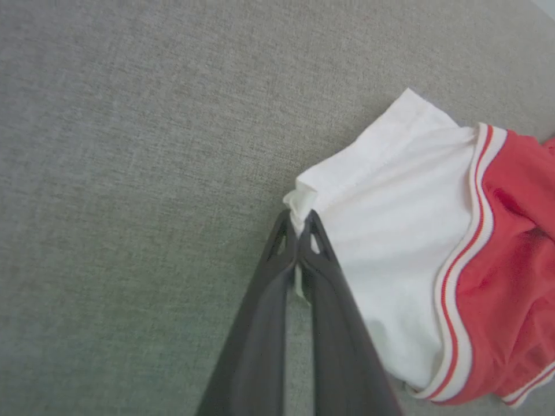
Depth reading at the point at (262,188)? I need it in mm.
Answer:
126 mm
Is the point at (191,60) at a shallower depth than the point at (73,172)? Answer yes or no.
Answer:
no
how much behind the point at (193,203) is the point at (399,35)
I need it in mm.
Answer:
57 mm
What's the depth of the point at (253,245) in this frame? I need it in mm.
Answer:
122 mm
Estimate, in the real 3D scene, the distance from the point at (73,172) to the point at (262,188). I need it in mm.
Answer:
72 mm
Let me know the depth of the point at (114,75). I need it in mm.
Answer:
114 mm
